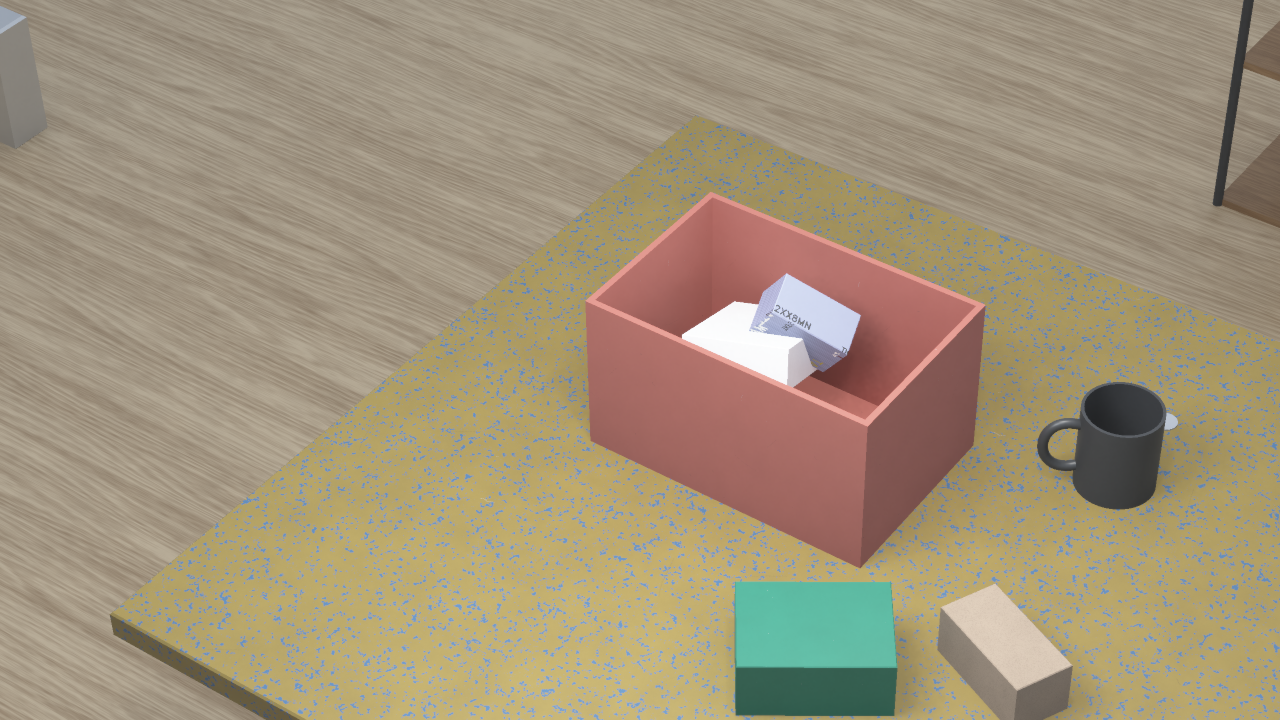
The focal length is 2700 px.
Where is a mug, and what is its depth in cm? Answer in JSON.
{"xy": [1113, 445], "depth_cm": 241.7}
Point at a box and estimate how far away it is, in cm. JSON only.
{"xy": [1004, 656], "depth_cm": 225.4}
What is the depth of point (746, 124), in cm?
408.4
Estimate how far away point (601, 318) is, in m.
2.438
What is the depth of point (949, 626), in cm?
229.7
